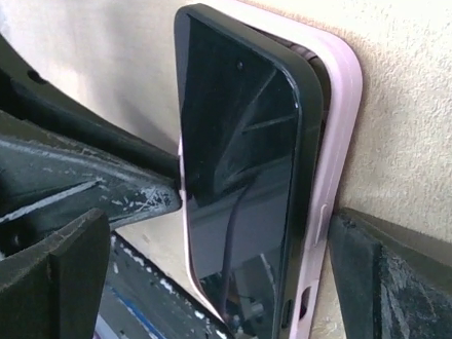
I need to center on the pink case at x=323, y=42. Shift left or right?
Right
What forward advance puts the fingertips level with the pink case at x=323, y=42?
About 22 millimeters
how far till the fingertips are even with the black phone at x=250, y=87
About 20 millimeters
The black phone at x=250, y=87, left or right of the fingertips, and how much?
9 millimeters right
